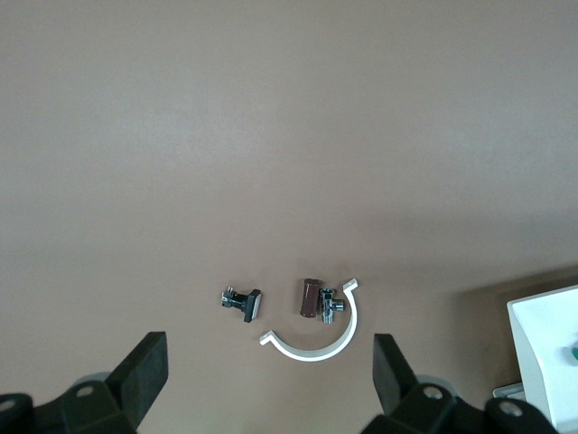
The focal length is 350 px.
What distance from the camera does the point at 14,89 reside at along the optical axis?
0.58m

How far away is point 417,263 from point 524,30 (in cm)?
40.3

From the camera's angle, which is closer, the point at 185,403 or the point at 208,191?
the point at 208,191

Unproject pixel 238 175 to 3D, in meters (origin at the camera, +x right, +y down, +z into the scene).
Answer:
(-0.089, -0.076, 0.589)

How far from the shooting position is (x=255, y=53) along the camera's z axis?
1.835ft

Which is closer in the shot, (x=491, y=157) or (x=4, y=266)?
(x=491, y=157)

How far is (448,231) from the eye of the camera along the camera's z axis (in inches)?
23.31

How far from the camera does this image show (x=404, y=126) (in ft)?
1.87

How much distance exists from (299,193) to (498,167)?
333mm

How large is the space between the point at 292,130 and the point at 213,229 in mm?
213

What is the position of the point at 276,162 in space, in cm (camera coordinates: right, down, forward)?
(-2.5, -9.7, 58.4)

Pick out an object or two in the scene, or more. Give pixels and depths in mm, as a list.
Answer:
- drawer [542,349]: 530 mm
- white curved strip [312,355]: 618 mm

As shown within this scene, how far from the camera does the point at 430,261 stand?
60.1 cm

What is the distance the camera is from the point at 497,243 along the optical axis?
1.944 ft

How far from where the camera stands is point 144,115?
0.58 metres

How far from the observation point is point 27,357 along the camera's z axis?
0.65m

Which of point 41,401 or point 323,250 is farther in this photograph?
point 41,401

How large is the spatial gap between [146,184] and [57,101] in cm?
20.0
